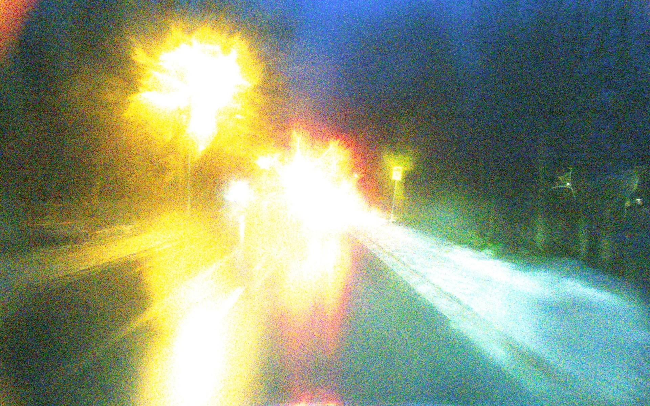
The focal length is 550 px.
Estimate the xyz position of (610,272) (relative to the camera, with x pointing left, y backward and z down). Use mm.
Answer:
(-6270, -12209, 1545)

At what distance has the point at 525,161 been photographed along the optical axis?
20892mm

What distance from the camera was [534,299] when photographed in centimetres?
810

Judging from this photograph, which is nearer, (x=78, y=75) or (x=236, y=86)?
(x=78, y=75)

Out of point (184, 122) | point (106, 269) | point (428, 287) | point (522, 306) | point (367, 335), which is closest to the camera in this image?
point (367, 335)

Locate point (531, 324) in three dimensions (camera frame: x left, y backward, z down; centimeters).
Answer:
(-236, -641, 140)

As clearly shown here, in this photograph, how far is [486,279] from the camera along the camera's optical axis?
33.7 feet

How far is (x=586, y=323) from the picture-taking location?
658 centimetres

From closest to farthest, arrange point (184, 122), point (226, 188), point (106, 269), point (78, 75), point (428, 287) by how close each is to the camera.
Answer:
point (428, 287)
point (106, 269)
point (78, 75)
point (184, 122)
point (226, 188)

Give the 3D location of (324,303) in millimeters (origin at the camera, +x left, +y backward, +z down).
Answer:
(86, -7999, 1456)

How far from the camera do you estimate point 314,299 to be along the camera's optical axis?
8.40 meters

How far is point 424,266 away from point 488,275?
1536 mm

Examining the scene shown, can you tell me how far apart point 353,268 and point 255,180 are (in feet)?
155

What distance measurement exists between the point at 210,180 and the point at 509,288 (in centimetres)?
3152

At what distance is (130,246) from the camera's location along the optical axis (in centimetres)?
1563

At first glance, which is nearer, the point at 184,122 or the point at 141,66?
the point at 141,66

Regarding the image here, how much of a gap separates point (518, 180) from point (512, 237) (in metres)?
4.82

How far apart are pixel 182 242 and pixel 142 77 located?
5716 millimetres

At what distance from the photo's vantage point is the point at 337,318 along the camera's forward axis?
706 centimetres

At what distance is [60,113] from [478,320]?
55.4 ft

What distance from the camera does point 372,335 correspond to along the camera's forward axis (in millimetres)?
6397

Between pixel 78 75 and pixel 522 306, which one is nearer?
pixel 522 306

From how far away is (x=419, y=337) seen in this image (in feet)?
20.4
